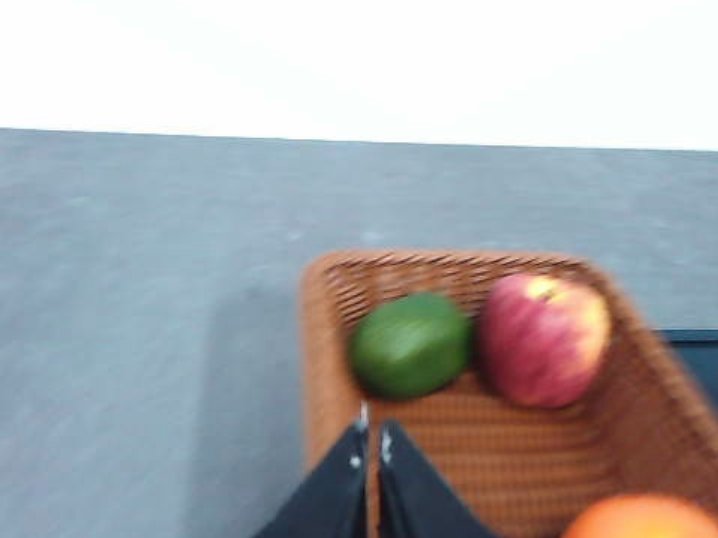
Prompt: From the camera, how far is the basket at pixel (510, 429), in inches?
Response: It's roughly 15.1 in from the lens.

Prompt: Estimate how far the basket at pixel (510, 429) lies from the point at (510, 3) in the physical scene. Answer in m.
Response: Looks like 0.462 m.

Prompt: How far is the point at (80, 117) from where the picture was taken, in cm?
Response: Somewhere near 70.9 cm.

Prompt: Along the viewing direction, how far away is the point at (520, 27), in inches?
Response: 27.1 in from the camera.

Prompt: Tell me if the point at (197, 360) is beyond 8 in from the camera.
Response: Yes.

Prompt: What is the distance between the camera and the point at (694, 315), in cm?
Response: Approximately 50.9 cm.

